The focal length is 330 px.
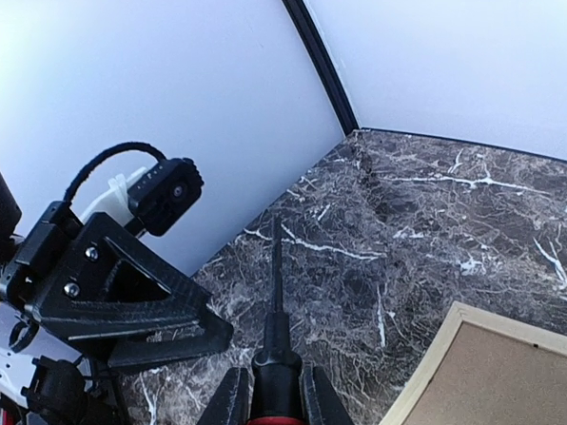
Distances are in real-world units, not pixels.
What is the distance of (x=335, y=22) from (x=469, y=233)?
18.89 inches

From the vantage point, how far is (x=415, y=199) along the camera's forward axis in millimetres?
474

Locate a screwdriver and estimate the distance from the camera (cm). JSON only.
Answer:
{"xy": [278, 367], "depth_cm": 8.6}

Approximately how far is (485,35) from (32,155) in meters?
0.73

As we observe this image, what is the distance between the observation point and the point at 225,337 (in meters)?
0.15

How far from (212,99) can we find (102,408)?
0.55 m

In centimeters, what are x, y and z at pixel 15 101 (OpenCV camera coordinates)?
(-42.1, -17.8, 37.2)

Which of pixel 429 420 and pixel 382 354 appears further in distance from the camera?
pixel 382 354

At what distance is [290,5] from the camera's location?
59.4 centimetres

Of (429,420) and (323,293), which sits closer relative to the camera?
(429,420)

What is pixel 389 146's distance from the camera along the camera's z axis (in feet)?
2.00

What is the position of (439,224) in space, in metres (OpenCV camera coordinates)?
(0.215, 0.017, 0.413)

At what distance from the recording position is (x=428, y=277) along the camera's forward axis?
364 millimetres

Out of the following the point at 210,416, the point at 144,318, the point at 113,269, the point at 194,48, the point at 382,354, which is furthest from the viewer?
the point at 194,48

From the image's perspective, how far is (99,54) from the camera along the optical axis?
0.43 meters

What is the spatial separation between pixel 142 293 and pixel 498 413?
0.960 feet

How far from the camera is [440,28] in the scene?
1.402 ft

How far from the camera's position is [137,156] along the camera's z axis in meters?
0.52
